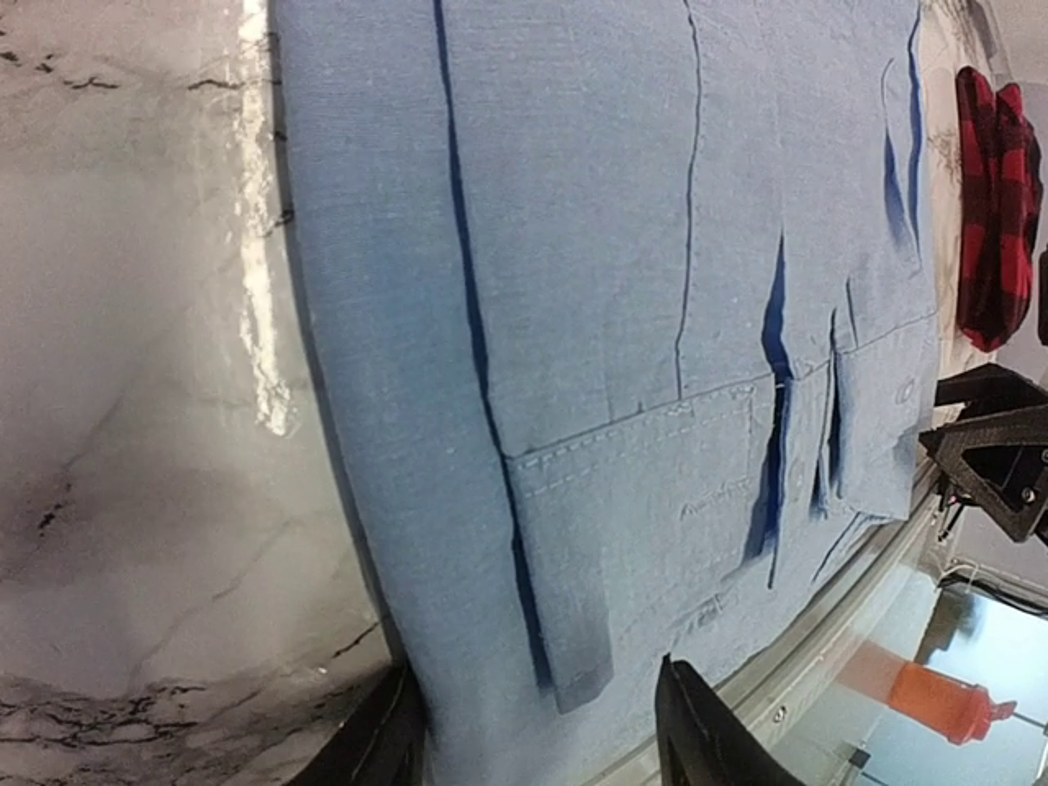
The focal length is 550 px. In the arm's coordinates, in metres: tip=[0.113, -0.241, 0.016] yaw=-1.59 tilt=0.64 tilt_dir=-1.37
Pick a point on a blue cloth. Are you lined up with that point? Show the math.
Blue cloth: at (616, 271)
Spot straight below the gripper: (502, 655)
Offset right in the image ≈ 0.031 m
Offset up in the image ≈ 0.073 m
Image right, in the arm's axes = (cos(yaw), sin(yaw)) = (cos(-1.59), sin(-1.59)) = (-0.019, -1.000)
Image up, in the arm's axes = (-sin(yaw), cos(yaw)) = (1.000, -0.019)
Move = offset right × image right + offset up × image up = 0.031 × (-0.019, -1.000) + 0.073 × (1.000, -0.019) = (0.072, -0.032) m
Target = tip + move = (0.113, -0.241) + (0.072, -0.032) = (0.185, -0.273) m
Length of the move = √(0.072² + (-0.032)²) = 0.079 m
Lined up (within 0.02 m)? 0.079 ≥ 0.02, so no
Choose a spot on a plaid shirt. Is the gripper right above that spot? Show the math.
Plaid shirt: at (984, 311)
Spot straight below the gripper: (502, 655)
Offset right in the image ≈ 0.379 m
Offset up in the image ≈ 0.046 m
Image right, in the arm's axes = (cos(yaw), sin(yaw)) = (cos(-1.59), sin(-1.59)) = (-0.019, -1.000)
Image up, in the arm's axes = (-sin(yaw), cos(yaw)) = (1.000, -0.019)
Move = offset right × image right + offset up × image up = 0.379 × (-0.019, -1.000) + 0.046 × (1.000, -0.019) = (0.039, -0.380) m
Target = tip + move = (0.113, -0.241) + (0.039, -0.380) = (0.152, -0.621) m
Length of the move = √(0.039² + (-0.380)²) = 0.382 m
Lined up (within 0.02 m)? 0.382 ≥ 0.02, so no
